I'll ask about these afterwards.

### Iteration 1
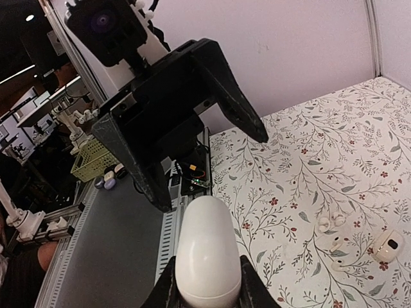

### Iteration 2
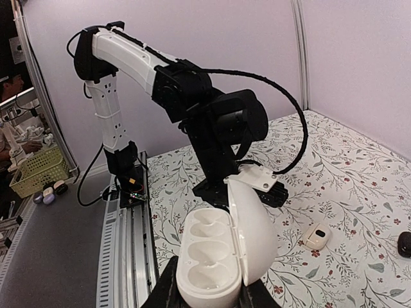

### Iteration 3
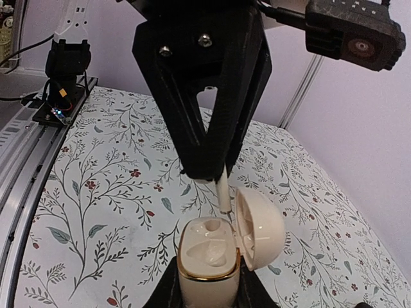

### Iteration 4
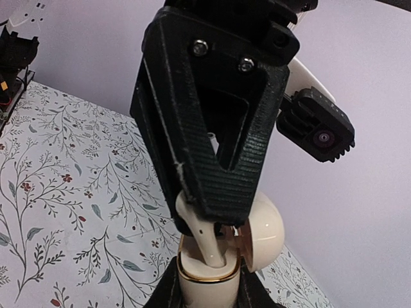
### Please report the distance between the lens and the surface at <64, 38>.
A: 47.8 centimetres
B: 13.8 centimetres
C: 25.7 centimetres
A

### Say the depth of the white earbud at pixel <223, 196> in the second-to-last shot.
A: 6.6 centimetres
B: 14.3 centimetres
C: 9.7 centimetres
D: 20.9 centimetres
C

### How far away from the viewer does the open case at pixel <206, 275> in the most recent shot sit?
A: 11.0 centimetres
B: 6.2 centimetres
B

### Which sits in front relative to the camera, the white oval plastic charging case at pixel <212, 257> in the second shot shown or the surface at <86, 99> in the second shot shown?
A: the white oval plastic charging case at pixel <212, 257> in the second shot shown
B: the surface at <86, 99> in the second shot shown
A

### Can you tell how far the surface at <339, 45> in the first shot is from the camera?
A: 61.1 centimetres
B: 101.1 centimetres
A

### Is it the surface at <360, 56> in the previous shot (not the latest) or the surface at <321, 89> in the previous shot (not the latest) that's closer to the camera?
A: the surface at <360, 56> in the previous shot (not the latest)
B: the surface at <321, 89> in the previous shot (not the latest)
A

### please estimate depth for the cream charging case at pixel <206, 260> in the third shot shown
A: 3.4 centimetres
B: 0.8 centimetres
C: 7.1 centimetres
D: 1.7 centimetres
C

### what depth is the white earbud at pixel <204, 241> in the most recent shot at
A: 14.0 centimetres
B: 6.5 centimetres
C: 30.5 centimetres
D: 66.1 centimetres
B

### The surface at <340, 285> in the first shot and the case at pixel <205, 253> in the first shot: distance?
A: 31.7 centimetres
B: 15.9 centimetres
A

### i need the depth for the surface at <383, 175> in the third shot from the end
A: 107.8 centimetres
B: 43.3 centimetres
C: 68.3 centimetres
B

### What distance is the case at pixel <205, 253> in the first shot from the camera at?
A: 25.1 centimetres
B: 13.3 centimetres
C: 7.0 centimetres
C

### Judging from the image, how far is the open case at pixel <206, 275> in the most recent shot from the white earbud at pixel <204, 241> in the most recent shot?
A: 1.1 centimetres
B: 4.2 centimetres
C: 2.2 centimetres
A

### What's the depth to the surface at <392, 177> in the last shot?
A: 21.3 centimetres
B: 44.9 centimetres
B

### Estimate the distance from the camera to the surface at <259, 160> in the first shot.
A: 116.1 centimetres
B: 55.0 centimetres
B

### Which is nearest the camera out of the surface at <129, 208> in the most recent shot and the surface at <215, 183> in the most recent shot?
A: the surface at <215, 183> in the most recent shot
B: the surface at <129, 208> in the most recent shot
A

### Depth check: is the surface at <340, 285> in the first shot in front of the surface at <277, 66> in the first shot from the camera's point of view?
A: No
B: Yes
B

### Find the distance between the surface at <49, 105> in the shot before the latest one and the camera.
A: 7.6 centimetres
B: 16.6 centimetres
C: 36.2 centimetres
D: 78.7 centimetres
C

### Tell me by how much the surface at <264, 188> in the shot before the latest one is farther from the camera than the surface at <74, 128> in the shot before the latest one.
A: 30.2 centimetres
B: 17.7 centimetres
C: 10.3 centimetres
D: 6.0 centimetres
D

